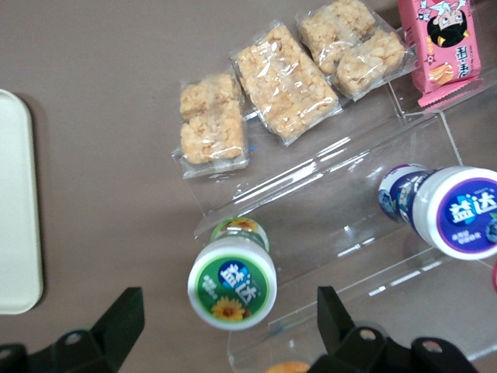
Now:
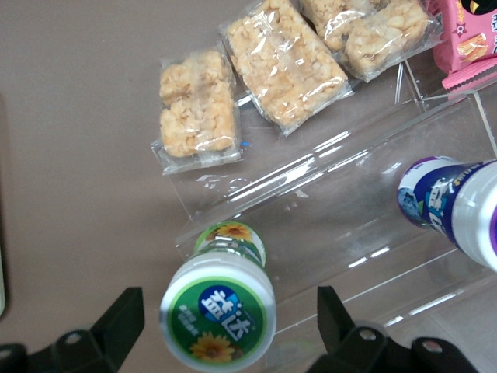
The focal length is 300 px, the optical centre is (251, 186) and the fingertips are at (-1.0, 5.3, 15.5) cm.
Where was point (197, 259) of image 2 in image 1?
[215, 243]
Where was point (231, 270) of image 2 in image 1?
[242, 250]
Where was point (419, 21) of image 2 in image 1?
[397, 52]
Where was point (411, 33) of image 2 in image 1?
[391, 61]
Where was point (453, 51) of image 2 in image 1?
[425, 76]
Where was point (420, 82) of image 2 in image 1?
[403, 100]
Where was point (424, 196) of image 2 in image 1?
[396, 195]
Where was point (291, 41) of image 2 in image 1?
[291, 67]
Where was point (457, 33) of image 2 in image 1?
[428, 62]
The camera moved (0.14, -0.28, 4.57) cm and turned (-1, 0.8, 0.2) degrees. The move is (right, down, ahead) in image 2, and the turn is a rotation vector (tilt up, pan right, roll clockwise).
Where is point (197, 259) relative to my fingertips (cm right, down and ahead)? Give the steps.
Match in image 1: (215, 243)
Lens distortion: small
Without the rotation = (215, 243) rotated by (1, -0.8, -0.2) degrees = (211, 238)
Shift in y = 238 − 259 = -21 px
Pixels from centre = 238 − 186 = 52 px
Depth = (focal length × move down − pixels from centre × move ahead) ÷ shift = (300 × (-0.28) − 52 × 4.57) ÷ (-21) = (-84 − 237.64) ÷ (-21) = -321.64 ÷ (-21) = 15.3 cm
Right of the camera = (x − centre x) × depth ÷ focal length = (197 − 251) × 15.3 ÷ 300 = -2.8 cm
Down from the camera = (y − centre y) × depth ÷ focal length = (259 − 186) × 15.3 ÷ 300 = 3.7 cm
Offset = (right, down, depth) − fingertips = (-2.8, 3.7, 15.3) − (-1.0, 5.3, 15.5) = (-1.8, -1.6, -0.2) cm
Would the fingertips close on that exact spot? maybe
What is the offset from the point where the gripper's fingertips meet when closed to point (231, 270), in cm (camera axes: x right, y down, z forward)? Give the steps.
Match in image 1: (242, 250)
Lens distortion: small
Without the rotation = (242, 250) rotated by (1, -0.8, -0.2) degrees = (238, 245)
Shift in y = 245 − 270 = -25 px
Pixels from centre = 245 − 186 = 59 px
Depth = (focal length × move down − pixels from centre × move ahead) ÷ shift = (300 × (-0.28) − 59 × 4.57) ÷ (-25) = (-84 − 269.63) ÷ (-25) = -353.63 ÷ (-25) = 14.1 cm
Right of the camera = (x − centre x) × depth ÷ focal length = (231 − 251) × 14.1 ÷ 300 = -0.9 cm
Down from the camera = (y − centre y) × depth ÷ focal length = (270 − 186) × 14.1 ÷ 300 = 3.9 cm
Offset = (right, down, depth) − fingertips = (-0.9, 3.9, 14.1) − (-1.0, 5.3, 15.5) = (0.1, -1.4, -1.4) cm
Would the fingertips close on that exact spot? maybe
